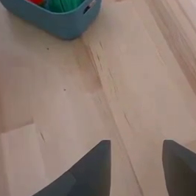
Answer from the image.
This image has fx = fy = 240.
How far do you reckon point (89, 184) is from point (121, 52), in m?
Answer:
0.289
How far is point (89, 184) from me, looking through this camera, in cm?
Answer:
6.5
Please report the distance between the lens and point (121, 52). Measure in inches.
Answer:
13.3
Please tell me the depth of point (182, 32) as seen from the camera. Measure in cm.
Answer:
35.2
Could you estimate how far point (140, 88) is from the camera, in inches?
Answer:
12.3
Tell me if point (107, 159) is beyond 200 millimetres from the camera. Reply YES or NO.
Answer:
NO
